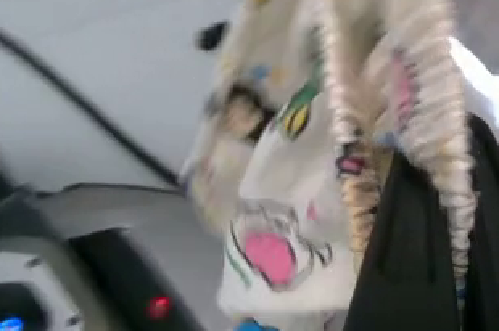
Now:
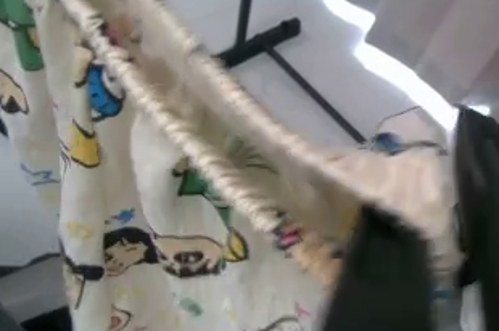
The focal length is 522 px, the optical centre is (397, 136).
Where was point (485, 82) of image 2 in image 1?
out of view
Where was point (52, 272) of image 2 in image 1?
[87, 197]
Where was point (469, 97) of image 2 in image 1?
out of view
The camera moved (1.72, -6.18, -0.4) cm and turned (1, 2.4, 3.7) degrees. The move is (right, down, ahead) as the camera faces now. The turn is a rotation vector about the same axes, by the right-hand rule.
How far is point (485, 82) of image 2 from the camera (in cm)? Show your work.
Same point in image 1: out of view, so can't triangulate
Estimated depth ≈ 133.7 cm
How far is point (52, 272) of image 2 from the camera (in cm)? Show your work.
Same point in image 1: (87, 197)
Lens distortion: too large to triangulate
Estimated depth ≈ 71.3 cm
